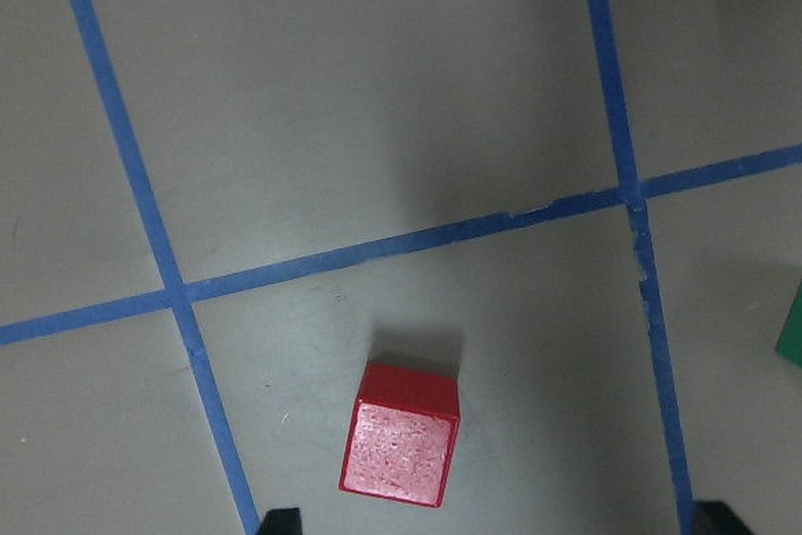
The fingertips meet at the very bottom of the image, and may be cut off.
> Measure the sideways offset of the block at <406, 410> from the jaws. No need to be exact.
Left 0.03 m
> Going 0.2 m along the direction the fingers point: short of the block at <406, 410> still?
No
